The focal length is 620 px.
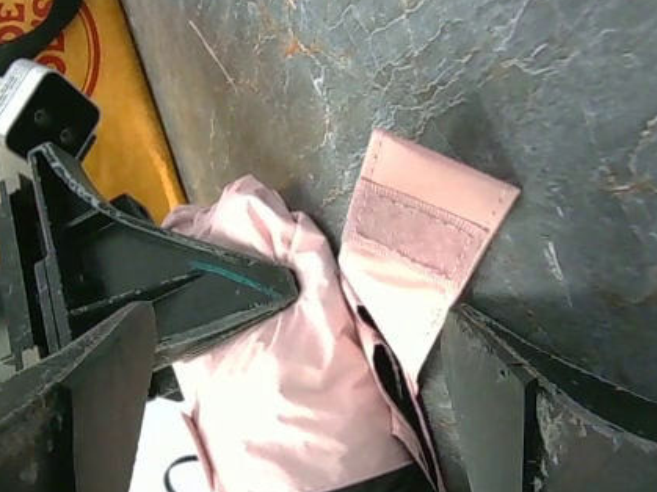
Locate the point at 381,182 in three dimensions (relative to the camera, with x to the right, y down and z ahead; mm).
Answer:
(13, -15, 150)

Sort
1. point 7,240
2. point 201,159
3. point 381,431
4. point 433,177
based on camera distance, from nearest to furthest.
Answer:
point 433,177, point 381,431, point 7,240, point 201,159

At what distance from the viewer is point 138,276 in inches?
8.88

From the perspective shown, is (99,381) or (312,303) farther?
(312,303)

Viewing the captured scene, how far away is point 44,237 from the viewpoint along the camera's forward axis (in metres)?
0.240

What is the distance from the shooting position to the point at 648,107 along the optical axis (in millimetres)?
86

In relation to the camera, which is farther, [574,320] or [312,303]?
[312,303]

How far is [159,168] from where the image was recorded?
1.626 feet

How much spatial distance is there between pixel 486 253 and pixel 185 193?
0.397 m

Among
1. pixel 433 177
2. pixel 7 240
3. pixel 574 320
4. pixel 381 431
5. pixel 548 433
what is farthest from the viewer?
pixel 7 240

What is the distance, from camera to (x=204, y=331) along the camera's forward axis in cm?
20.9

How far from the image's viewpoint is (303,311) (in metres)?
0.205

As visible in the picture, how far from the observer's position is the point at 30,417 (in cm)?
8.2

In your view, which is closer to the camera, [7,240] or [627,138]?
[627,138]

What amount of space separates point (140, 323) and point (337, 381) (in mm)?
77

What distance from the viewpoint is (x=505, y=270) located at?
0.128 m

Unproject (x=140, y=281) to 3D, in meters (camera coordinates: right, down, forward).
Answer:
(-0.070, 0.013, 0.225)

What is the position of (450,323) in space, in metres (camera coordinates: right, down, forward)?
(0.029, 0.018, 0.146)

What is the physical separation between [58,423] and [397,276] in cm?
9.3

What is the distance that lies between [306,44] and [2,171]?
152mm

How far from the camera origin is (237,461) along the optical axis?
0.193 meters

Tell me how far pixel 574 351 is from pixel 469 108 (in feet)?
0.167
